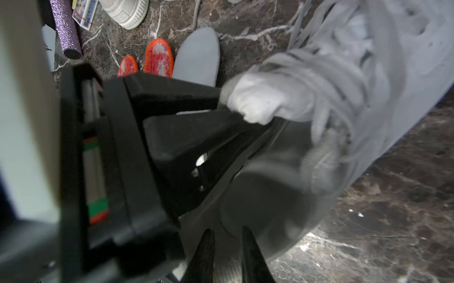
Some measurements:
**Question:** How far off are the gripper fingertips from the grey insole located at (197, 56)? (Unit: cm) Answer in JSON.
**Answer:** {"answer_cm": 22.2}

